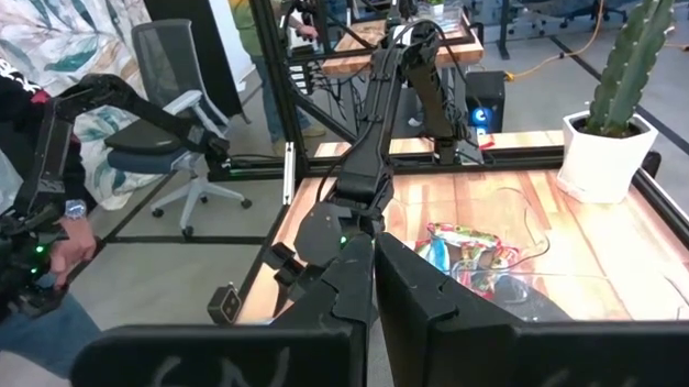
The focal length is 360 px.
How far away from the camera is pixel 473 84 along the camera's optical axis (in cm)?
219.3

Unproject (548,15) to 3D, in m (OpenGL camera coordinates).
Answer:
(2.506, 2.174, -4.303)

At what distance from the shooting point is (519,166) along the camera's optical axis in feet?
2.677

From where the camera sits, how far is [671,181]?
1.910 metres

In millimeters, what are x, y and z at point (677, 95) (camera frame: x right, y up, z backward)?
(2505, 739, -2648)

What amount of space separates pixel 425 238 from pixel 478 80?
1838 millimetres

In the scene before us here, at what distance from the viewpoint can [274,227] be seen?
31.09 inches

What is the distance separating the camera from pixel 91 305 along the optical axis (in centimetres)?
183.5

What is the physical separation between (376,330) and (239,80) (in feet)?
12.966

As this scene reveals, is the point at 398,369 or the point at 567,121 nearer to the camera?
the point at 398,369

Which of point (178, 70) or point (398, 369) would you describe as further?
point (178, 70)

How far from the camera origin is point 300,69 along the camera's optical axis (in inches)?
74.66

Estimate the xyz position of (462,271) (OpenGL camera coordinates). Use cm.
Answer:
(19.2, -12.6, -58.5)

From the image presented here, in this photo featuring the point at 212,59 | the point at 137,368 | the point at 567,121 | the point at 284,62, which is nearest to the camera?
the point at 137,368

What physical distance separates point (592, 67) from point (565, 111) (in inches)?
40.36

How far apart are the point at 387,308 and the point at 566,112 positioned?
3.145 m

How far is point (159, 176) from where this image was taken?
9.393 feet

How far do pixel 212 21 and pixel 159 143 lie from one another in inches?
64.58

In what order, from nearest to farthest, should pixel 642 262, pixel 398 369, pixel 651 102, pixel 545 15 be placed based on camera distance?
1. pixel 398 369
2. pixel 642 262
3. pixel 651 102
4. pixel 545 15

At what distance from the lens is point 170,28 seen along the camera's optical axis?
1955 mm

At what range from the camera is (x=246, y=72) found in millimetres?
4195

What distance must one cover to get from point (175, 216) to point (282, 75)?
1.928 meters

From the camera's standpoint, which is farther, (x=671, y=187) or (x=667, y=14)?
(x=671, y=187)
